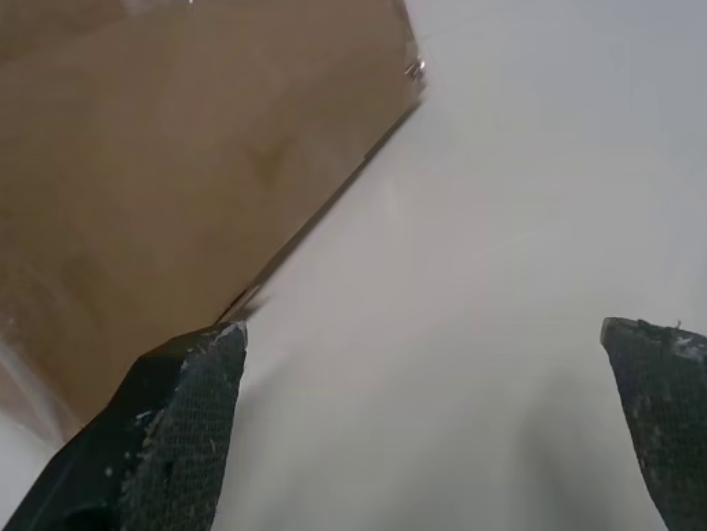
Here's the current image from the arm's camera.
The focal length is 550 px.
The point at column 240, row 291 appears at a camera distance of 15.4 centimeters.
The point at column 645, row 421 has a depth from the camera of 8.3 centimeters.
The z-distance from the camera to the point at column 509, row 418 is 12.6 centimeters.
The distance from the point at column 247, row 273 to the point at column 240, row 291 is 0.6 centimeters.
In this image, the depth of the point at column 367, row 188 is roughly 19.9 centimeters.
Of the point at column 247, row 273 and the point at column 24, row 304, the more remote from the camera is the point at column 247, row 273.
